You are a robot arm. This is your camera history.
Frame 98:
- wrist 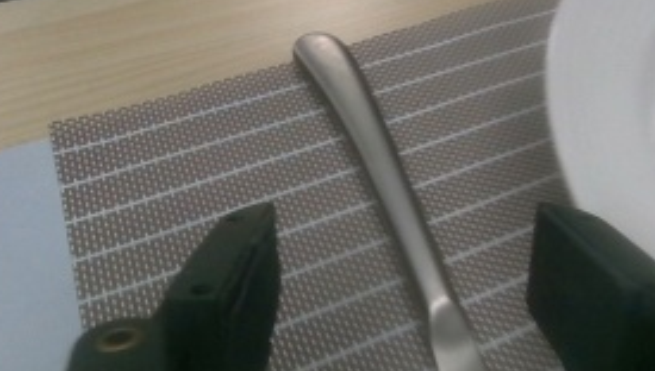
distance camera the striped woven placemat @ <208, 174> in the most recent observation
0.156m
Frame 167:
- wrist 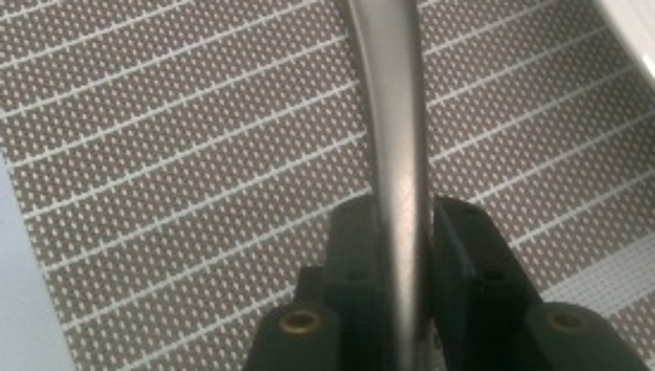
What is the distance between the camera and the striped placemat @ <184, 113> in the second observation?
0.120m
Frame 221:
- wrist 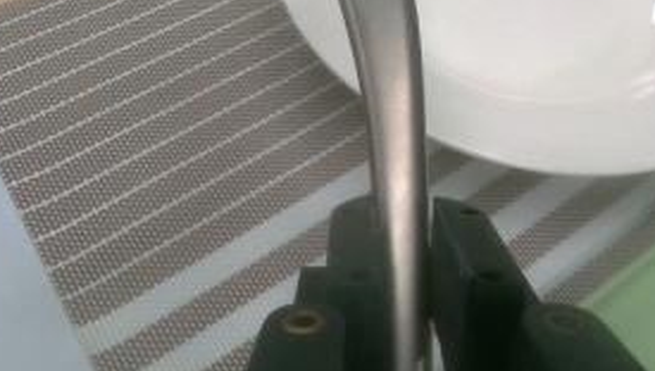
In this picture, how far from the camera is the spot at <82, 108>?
0.210m
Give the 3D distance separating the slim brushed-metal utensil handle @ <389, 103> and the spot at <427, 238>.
0.028m
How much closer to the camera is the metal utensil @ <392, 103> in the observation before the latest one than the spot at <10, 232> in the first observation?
0.036m
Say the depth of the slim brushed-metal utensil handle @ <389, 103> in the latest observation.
0.101m
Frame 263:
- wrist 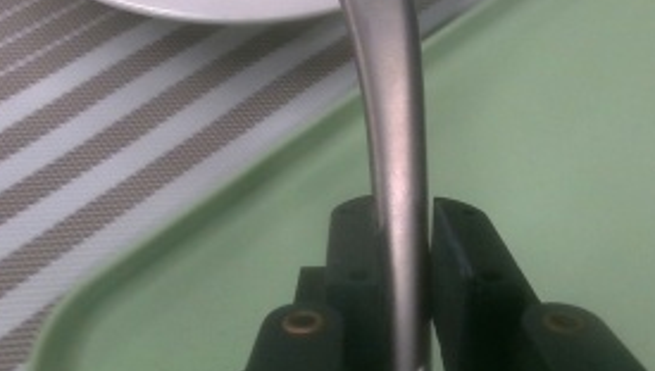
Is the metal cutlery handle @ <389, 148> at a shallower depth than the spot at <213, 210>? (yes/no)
Yes
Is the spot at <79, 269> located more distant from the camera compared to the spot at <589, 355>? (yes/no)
Yes
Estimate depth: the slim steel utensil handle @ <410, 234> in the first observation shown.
0.144m
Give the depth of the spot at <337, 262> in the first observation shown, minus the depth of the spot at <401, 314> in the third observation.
0.055m
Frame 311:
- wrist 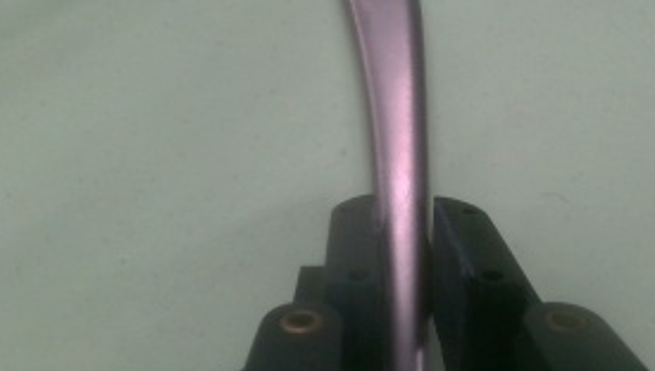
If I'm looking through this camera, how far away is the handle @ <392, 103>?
0.107m
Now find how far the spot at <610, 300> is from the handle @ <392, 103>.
0.068m
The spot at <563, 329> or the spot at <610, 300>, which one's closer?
The spot at <563, 329>
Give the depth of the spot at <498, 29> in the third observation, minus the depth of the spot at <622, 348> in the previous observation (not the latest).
0.164m
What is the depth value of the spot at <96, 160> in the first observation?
0.159m
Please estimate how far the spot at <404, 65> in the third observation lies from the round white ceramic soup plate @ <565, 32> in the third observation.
0.155m
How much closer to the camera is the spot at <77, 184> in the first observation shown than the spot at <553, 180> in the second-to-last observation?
0.027m
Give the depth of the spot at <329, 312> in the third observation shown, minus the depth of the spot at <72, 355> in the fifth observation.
-0.034m
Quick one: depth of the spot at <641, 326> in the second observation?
0.105m
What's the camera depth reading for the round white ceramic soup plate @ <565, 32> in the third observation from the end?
0.224m
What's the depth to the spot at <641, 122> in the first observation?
0.132m
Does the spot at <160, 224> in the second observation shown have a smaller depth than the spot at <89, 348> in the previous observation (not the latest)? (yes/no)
Yes
